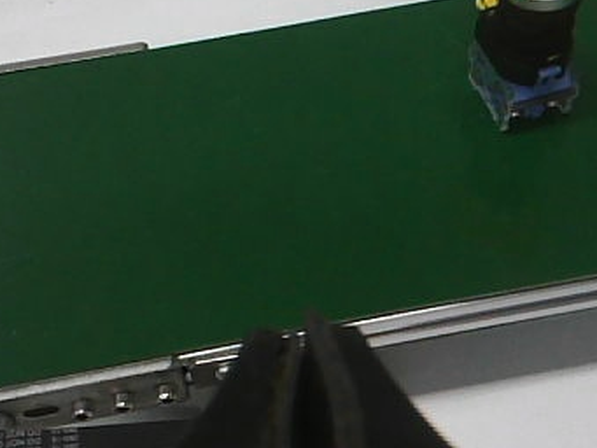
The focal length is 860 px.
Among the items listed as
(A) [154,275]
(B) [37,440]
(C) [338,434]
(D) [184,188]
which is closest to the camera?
(C) [338,434]

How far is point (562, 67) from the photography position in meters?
0.317

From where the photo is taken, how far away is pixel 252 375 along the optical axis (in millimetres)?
95

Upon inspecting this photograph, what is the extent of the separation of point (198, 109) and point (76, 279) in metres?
0.089

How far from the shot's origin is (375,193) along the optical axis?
1.072 feet

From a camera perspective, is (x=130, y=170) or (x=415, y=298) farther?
(x=130, y=170)

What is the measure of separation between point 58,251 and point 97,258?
0.016 m

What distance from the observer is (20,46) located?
48.4 centimetres

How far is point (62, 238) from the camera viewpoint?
1.073 ft

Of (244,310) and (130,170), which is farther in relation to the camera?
(130,170)

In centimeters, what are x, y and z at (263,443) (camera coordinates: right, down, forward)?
(-0.3, 2.0, 8.1)

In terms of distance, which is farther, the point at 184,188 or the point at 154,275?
the point at 184,188

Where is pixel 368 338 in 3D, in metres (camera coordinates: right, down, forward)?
(0.024, 0.040, 0.301)

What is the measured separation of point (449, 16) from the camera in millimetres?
376

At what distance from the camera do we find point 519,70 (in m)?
0.315

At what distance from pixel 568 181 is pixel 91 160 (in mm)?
186

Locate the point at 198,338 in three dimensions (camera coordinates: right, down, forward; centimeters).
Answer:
(-3.4, 3.9, 29.8)

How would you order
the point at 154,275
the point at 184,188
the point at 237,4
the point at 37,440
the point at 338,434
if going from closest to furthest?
the point at 338,434
the point at 37,440
the point at 154,275
the point at 184,188
the point at 237,4

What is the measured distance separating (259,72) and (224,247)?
89 mm

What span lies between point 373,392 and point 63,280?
0.244 metres

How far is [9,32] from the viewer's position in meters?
0.491

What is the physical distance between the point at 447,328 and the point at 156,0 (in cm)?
29.0

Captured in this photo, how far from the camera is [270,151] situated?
343 millimetres
